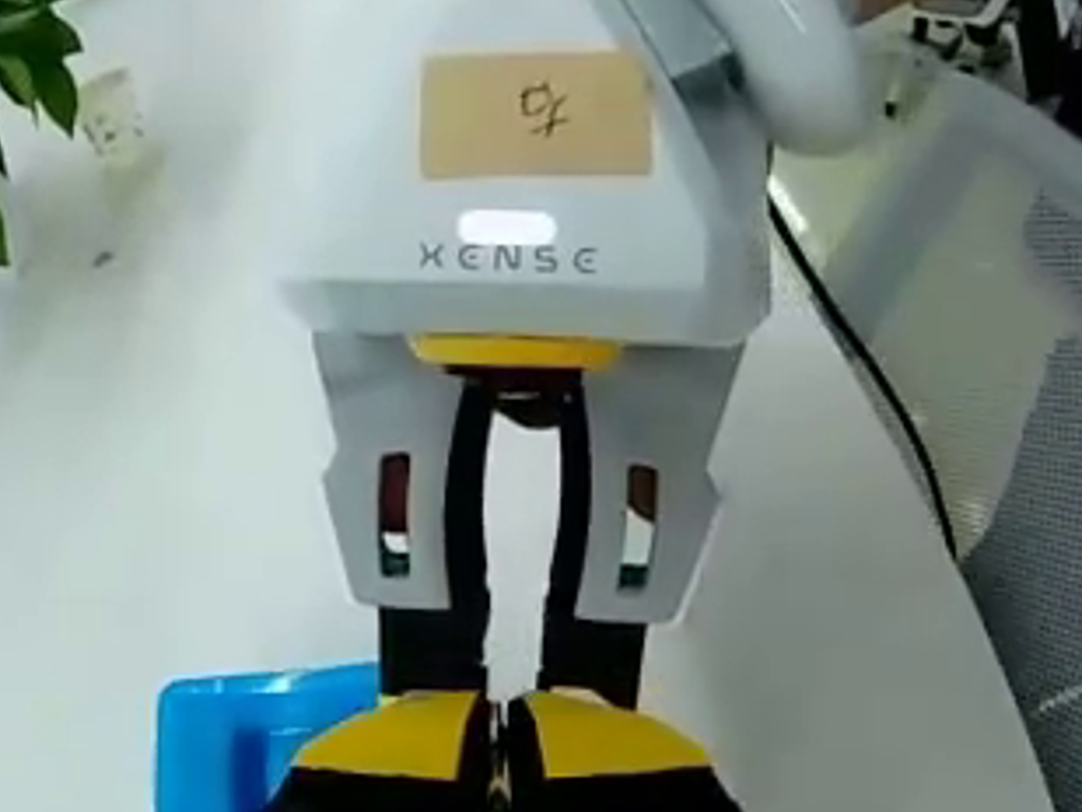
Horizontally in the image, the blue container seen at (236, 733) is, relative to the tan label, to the left.
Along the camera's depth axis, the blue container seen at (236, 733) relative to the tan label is farther.
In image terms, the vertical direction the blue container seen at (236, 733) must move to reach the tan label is up.
